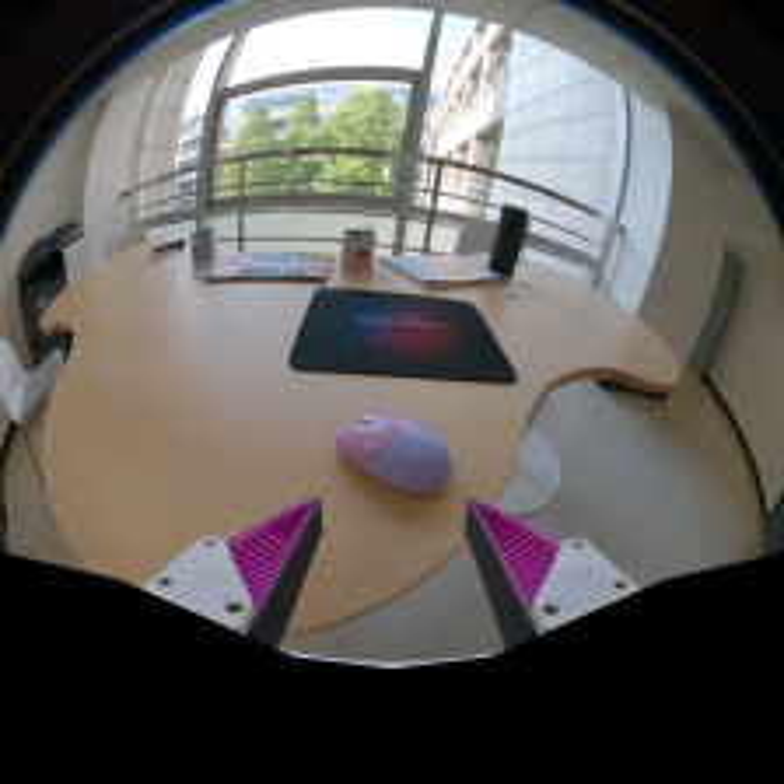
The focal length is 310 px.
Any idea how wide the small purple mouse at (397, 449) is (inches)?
Close to 2.0 in.
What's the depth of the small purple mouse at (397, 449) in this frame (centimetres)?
Somewhere near 23.3 cm.
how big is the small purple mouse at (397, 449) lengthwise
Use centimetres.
It comes to about 8.8 cm.
